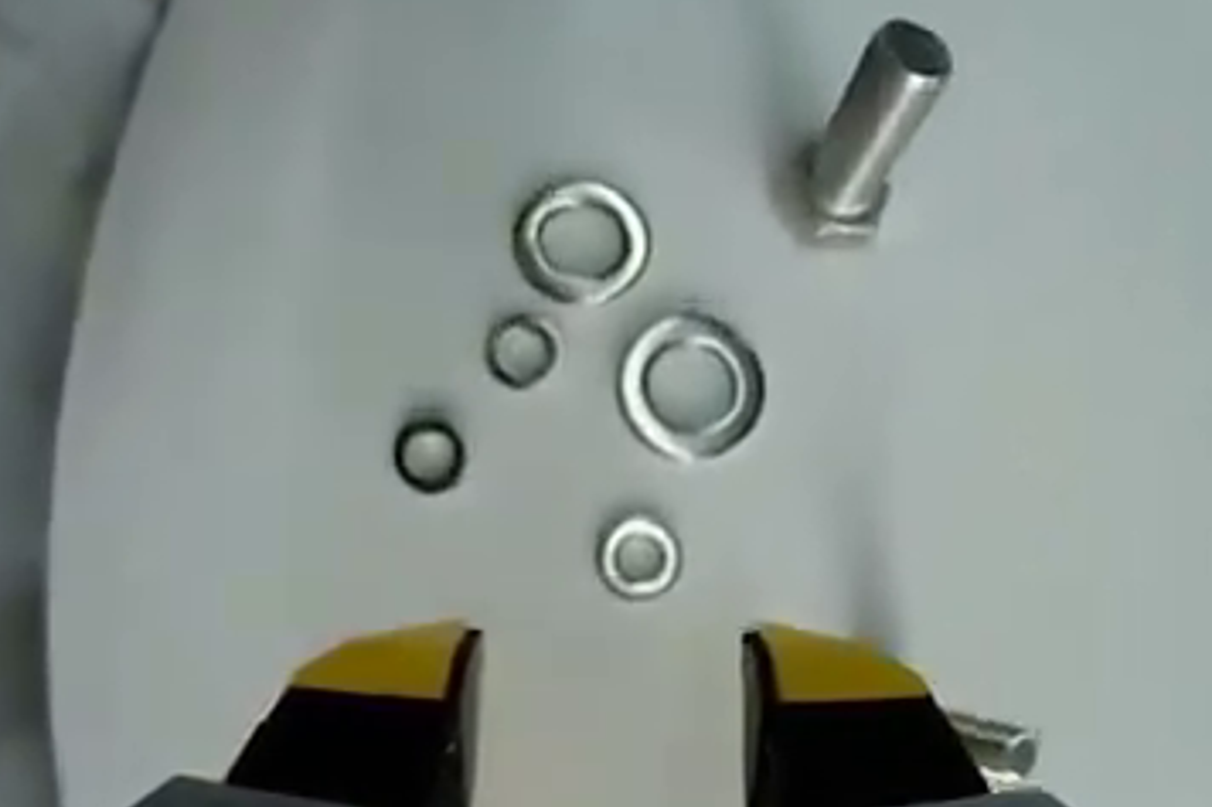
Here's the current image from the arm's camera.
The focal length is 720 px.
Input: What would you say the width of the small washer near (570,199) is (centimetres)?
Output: My estimate is 3.5 centimetres.
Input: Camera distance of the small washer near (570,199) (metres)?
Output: About 0.194 metres from the camera.
